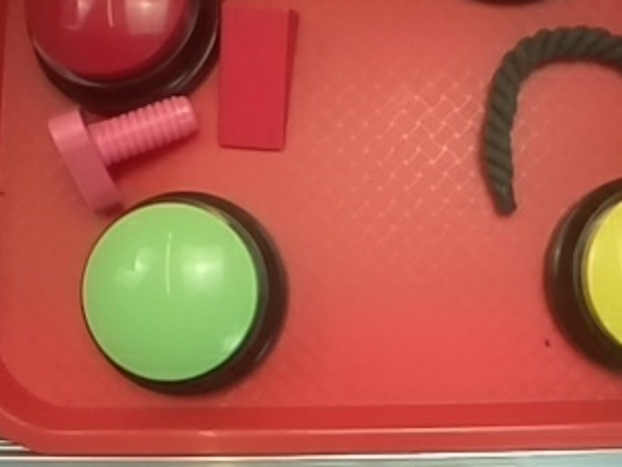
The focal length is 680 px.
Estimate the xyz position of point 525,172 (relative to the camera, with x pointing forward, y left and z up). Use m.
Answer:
(0.291, -0.094, 0.027)

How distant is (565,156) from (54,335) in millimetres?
239

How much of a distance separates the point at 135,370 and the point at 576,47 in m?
0.23

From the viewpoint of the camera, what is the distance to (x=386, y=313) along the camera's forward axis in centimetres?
28.8

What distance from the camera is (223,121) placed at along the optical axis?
30.3cm

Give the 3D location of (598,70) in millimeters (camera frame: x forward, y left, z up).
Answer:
(295, -128, 74)

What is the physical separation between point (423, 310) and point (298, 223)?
0.07 m

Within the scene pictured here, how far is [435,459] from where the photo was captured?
270mm

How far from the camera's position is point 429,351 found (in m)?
0.28

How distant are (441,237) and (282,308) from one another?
75 millimetres

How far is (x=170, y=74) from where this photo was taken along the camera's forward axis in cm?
29.7

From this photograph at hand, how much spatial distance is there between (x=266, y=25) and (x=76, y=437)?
0.631 feet

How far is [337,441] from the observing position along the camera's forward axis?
0.28 m

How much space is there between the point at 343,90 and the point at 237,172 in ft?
0.20

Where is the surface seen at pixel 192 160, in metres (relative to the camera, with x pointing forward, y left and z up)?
(0.306, 0.052, 0.032)

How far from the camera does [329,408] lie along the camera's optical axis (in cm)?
28.5

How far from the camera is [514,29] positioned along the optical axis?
30.1 cm

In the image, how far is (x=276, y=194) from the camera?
0.30m
